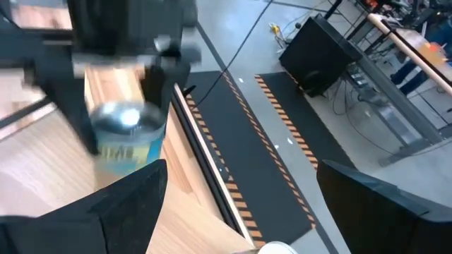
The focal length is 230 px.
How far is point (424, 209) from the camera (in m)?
0.061
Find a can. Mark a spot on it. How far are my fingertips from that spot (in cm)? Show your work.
Where the fingertips would meet: at (246, 167), depth ~ 10.9 cm
Can: at (129, 122), depth ~ 21.5 cm
Ahead = object depth - fingertip depth = 21.5 - 10.9 = 10.6 cm
Right of the fingertips ~ -10.0 cm
Down from the fingertips ~ -2.4 cm
Straight-line distance = sqrt(ahead**2 + right**2 + down**2) = sqrt(10.6**2 + (-10.0)**2 + (-2.4)**2) = 14.8 cm
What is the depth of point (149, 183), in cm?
8.4
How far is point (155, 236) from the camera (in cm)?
30.2
